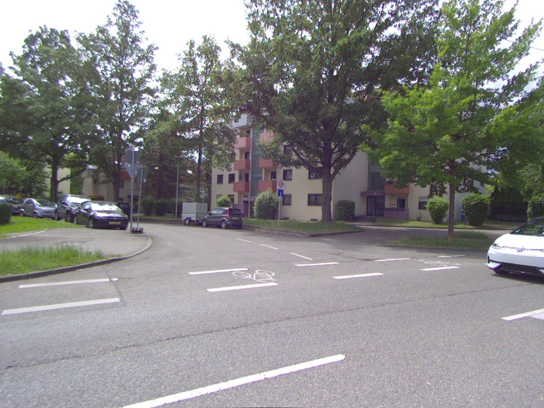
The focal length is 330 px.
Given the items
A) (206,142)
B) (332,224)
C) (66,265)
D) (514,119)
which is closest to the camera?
(66,265)

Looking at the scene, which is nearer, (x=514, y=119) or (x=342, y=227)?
(x=514, y=119)

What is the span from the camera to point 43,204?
25060mm

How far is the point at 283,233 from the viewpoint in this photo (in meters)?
18.6

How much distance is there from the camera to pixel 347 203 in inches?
1285

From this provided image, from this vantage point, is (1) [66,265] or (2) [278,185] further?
(2) [278,185]

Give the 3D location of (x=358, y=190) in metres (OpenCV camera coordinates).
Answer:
(9.55, -1.41, 37.11)

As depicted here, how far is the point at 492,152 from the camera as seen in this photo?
46.6 ft

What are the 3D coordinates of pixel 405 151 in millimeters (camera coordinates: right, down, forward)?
(6024, -2285, 15227)

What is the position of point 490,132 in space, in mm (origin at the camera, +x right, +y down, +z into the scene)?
(8845, -2768, 13640)

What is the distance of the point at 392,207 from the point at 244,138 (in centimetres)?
1941

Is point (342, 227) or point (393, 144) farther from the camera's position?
point (342, 227)

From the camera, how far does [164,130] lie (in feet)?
88.4

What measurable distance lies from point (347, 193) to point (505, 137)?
2250cm

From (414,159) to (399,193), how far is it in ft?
73.2

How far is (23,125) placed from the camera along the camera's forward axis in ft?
119

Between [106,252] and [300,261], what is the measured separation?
542cm

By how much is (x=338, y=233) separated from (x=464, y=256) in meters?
8.04

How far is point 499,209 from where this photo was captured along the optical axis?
129 ft

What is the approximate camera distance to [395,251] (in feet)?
40.0

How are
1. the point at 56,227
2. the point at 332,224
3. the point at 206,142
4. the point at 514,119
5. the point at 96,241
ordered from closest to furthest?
the point at 96,241 → the point at 514,119 → the point at 56,227 → the point at 332,224 → the point at 206,142

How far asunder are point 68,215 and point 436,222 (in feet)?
91.0

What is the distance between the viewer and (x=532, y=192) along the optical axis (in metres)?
28.8
